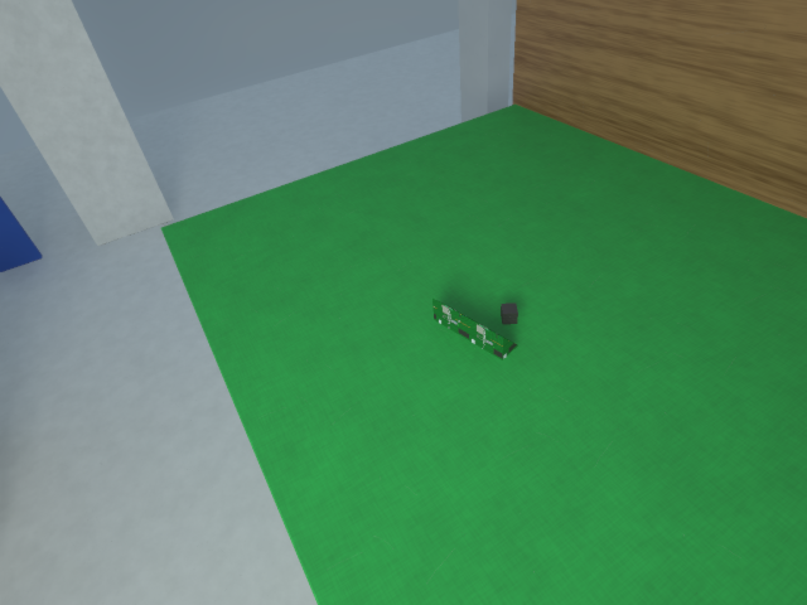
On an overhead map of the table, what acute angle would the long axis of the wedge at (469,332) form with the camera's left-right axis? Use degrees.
45 deg
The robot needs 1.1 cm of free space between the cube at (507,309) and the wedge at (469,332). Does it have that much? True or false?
true
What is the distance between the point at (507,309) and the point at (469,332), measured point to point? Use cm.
6.8 cm
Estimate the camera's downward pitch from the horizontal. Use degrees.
41 deg
